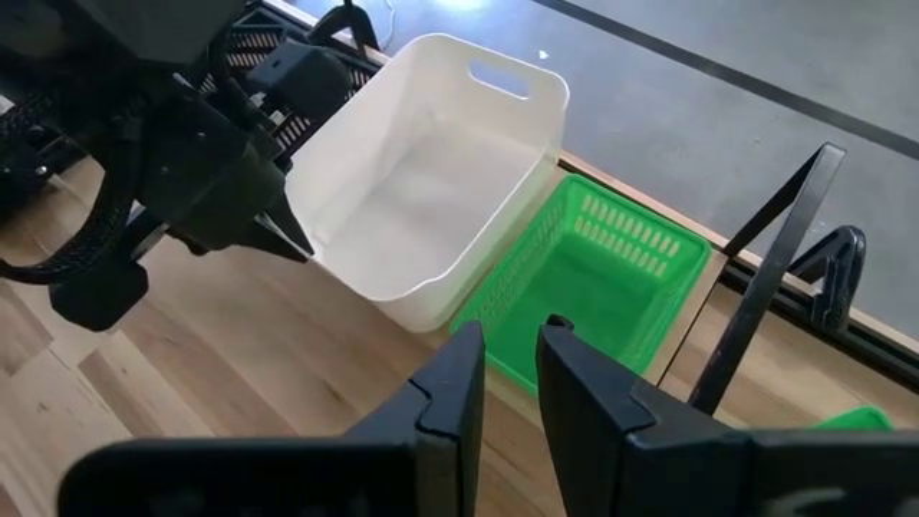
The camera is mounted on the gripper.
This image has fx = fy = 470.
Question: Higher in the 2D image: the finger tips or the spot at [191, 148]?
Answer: the spot at [191, 148]

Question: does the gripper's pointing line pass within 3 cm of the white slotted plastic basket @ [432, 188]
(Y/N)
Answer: N

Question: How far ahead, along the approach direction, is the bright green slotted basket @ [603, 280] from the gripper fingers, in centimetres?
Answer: about 26.6 cm

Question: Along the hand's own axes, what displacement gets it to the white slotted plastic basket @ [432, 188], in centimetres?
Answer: left 4.4 cm, down 3.6 cm, forward 34.2 cm

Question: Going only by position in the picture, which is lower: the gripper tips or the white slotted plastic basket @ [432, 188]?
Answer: the gripper tips

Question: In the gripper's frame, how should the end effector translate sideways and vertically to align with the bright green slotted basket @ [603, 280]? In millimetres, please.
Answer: right 103 mm, down 98 mm

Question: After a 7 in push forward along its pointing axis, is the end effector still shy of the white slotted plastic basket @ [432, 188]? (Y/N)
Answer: Y

